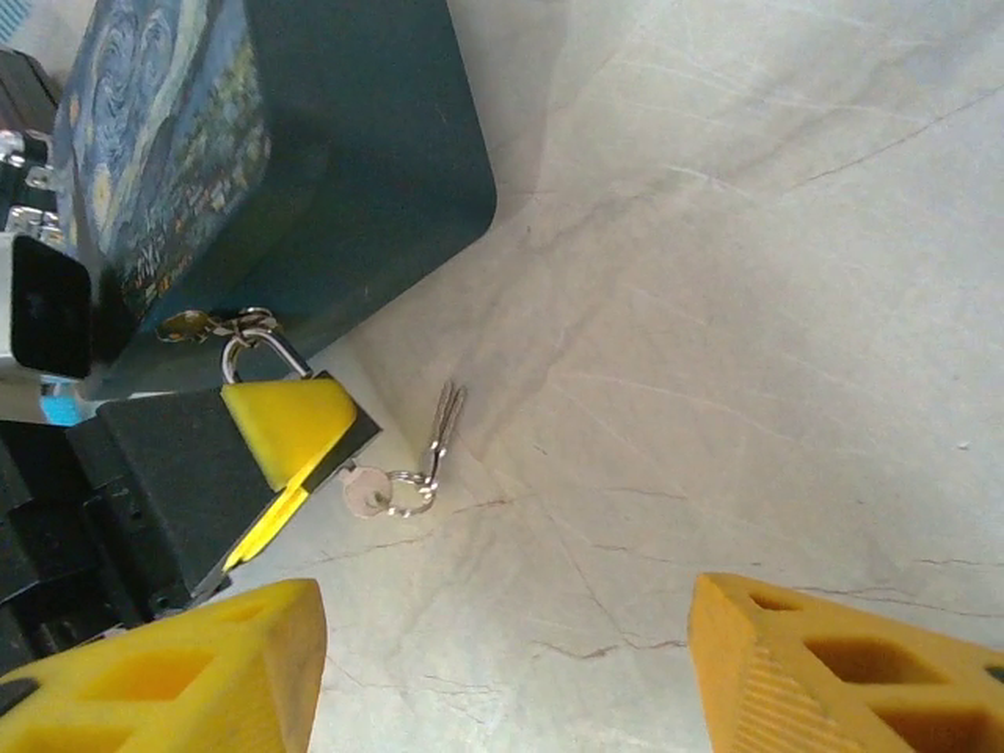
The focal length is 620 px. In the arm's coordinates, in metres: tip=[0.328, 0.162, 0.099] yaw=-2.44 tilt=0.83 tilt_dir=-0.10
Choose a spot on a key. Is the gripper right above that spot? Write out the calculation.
Key: pixel (369, 491)
Spot straight below the gripper: (702, 536)
Offset right in the image: about -0.114 m
Offset up in the image: about 0.007 m
Image right, in the arm's axes = (cos(yaw), sin(yaw)) = (cos(-2.44), sin(-2.44)) = (-0.764, -0.645)
Image up, in the arm's axes = (-sin(yaw), cos(yaw)) = (0.645, -0.764)
Move = offset right * image right + offset up * image up = -0.114 * (-0.764, -0.645) + 0.007 * (0.645, -0.764) = (0.092, 0.068) m
New position = tip + move = (0.328, 0.162) + (0.092, 0.068) = (0.420, 0.230) m
Distance to move = sqrt(0.092^2 + 0.068^2) = 0.114 m
Lined up (within 0.02 m)? 0.114 >= 0.02, so no
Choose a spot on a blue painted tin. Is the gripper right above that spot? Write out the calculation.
Blue painted tin: pixel (283, 141)
Spot straight below the gripper: (702, 536)
Offset right in the image: about -0.062 m
Offset up in the image: about 0.093 m
Image right, in the arm's axes = (cos(yaw), sin(yaw)) = (cos(-2.44), sin(-2.44)) = (-0.764, -0.645)
Image up, in the arm's axes = (-sin(yaw), cos(yaw)) = (0.645, -0.764)
Move = offset right * image right + offset up * image up = -0.062 * (-0.764, -0.645) + 0.093 * (0.645, -0.764) = (0.107, -0.031) m
New position = tip + move = (0.328, 0.162) + (0.107, -0.031) = (0.435, 0.131) m
Distance to move = sqrt(0.107^2 + (-0.031)^2) = 0.111 m
Lined up (within 0.02 m)? 0.111 >= 0.02, so no
